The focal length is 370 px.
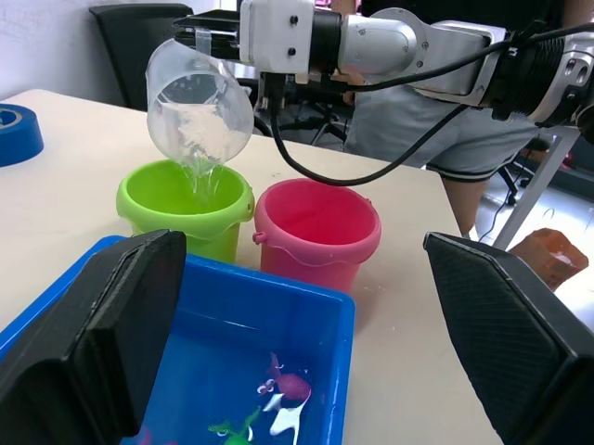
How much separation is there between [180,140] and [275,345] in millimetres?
187

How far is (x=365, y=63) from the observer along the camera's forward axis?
0.916 feet

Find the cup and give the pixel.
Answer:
(198,103)

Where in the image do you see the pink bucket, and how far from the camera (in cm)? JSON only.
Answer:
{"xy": [317, 230], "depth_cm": 37.0}

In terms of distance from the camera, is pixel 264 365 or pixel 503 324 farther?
pixel 264 365

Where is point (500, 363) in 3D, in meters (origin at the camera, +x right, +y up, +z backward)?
(0.039, -0.027, -0.068)

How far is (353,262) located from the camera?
0.962ft

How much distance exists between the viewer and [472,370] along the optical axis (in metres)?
0.078

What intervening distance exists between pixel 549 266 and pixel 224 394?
127.0 centimetres

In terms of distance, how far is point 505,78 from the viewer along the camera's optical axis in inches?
10.98

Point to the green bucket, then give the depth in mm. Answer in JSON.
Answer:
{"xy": [187, 205], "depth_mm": 372}

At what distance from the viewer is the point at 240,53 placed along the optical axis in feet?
0.874

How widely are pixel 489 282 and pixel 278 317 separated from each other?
8.38 inches

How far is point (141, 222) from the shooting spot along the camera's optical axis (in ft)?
0.920

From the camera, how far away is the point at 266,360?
283 mm

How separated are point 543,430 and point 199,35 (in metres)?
0.294

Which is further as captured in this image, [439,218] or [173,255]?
[439,218]

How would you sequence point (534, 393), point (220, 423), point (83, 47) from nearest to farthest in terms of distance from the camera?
1. point (534, 393)
2. point (220, 423)
3. point (83, 47)

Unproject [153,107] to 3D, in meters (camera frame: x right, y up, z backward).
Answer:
(-0.115, 0.093, -0.294)

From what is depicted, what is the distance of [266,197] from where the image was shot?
312 mm
